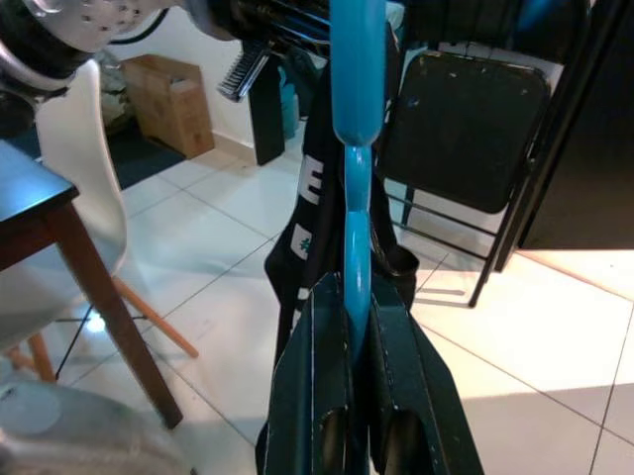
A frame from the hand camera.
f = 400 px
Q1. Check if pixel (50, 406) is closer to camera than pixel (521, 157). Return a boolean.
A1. True

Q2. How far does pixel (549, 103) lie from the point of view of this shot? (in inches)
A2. 33.7 in

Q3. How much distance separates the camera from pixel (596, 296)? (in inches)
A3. 44.1 in

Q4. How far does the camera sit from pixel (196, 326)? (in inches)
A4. 44.4 in

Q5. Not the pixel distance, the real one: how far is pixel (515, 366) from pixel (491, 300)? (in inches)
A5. 8.1 in

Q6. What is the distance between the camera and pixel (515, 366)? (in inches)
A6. 38.5 in

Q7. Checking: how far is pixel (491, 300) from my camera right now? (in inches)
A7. 44.6 in

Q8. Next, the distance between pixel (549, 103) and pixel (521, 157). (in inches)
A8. 4.9 in

